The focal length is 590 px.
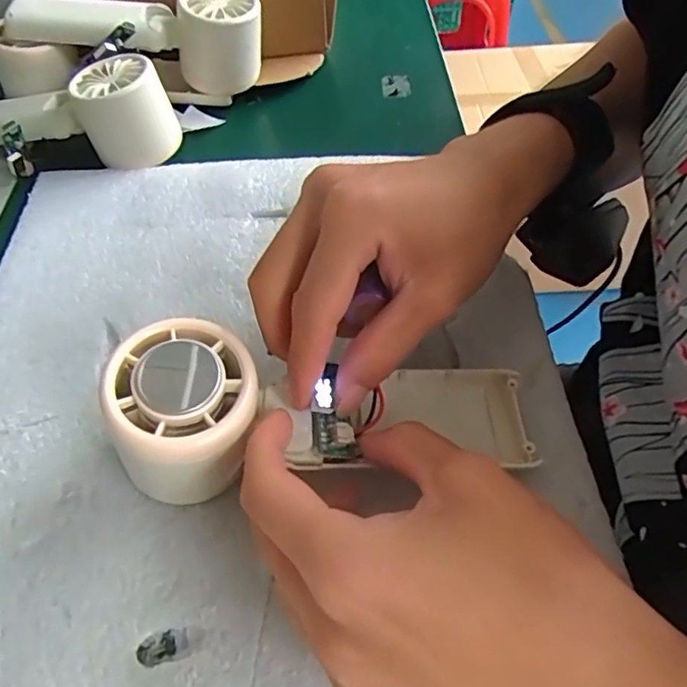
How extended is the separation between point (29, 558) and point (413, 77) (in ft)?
1.284

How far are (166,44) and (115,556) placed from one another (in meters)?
0.320

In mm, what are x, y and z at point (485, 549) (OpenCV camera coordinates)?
(37, 53, 164)

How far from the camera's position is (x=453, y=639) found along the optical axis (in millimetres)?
158

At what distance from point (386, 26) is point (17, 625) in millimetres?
497

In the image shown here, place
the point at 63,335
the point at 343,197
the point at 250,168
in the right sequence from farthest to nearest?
1. the point at 250,168
2. the point at 63,335
3. the point at 343,197

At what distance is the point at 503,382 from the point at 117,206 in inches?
9.36

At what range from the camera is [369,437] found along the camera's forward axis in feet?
0.747

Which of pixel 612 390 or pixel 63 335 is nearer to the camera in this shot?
pixel 63 335

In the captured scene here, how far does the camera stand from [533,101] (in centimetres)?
28.8

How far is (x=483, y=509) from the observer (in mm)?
174

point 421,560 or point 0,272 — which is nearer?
point 421,560

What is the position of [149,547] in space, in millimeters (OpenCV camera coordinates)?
(-75, 78, 231)

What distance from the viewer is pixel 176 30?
372 mm

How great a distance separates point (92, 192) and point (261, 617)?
0.860 ft

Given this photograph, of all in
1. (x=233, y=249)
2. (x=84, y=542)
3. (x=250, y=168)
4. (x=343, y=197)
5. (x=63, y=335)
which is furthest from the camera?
(x=250, y=168)

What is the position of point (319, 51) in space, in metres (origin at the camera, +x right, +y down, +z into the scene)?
(-0.019, -0.227, 0.441)

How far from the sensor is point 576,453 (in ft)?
0.834

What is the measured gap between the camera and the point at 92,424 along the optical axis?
0.260 meters

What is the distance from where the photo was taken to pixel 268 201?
34.1 cm

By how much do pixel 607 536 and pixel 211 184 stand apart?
267mm

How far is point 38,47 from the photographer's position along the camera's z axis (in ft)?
1.189
